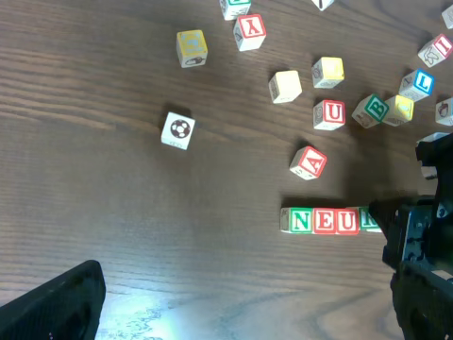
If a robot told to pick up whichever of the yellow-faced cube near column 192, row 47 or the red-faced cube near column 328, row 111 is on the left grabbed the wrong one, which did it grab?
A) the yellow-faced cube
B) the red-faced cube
B
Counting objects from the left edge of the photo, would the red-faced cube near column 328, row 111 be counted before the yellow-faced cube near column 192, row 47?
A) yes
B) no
B
